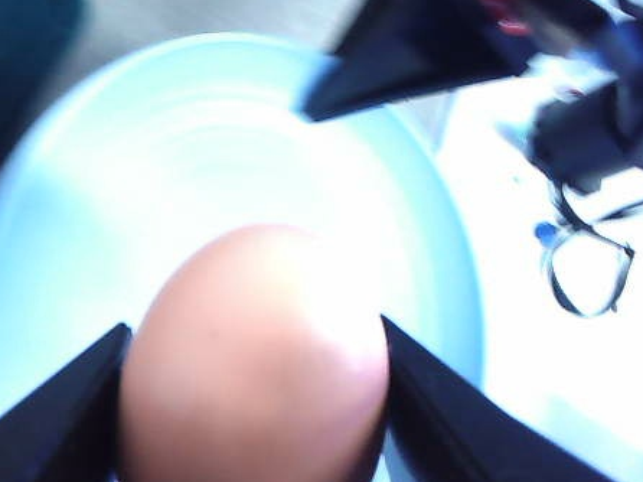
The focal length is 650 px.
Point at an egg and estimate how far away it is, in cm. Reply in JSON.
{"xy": [257, 374], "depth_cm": 9.1}
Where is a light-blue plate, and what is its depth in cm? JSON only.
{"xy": [179, 146], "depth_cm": 25.6}
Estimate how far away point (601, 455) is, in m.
0.40
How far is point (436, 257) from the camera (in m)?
0.28
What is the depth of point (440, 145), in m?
0.42
